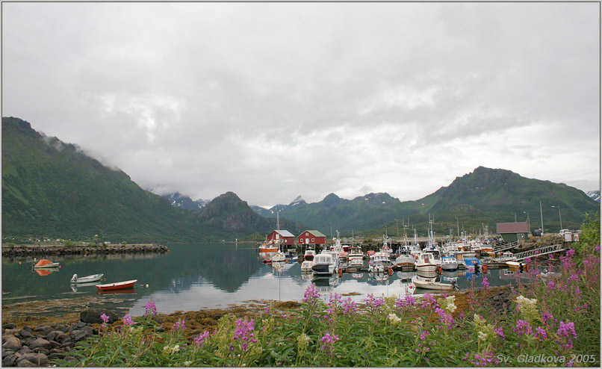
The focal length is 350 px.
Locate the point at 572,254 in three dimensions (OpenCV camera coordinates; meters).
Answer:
(7.71, 1.98, 9.83)

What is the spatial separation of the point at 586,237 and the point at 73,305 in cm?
3509

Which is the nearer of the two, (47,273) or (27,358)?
(27,358)

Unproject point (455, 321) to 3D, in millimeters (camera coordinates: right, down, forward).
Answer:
(3197, 2841, 7172)

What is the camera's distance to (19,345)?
1441 centimetres

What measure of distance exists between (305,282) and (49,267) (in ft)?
161

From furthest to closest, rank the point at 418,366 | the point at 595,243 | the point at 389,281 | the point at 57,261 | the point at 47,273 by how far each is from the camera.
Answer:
1. the point at 57,261
2. the point at 47,273
3. the point at 389,281
4. the point at 595,243
5. the point at 418,366

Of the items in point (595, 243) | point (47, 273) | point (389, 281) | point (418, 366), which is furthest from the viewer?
point (47, 273)

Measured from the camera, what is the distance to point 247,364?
5.80 m

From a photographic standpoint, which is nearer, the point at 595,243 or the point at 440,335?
the point at 440,335

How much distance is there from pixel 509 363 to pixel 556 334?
967mm

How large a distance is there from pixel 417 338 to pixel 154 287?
40937mm

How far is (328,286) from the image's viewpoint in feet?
139

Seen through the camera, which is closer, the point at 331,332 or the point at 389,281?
the point at 331,332

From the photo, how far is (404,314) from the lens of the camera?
729 centimetres

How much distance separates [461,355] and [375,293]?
28.6 m

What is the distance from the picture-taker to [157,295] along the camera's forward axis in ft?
115

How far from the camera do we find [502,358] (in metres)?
5.82

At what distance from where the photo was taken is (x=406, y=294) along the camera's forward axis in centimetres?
799

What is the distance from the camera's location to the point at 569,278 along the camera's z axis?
8.09 meters

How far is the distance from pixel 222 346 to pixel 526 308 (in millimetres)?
5336

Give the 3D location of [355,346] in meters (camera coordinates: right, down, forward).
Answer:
(1.00, 2.97, 6.33)

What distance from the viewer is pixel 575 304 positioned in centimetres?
693
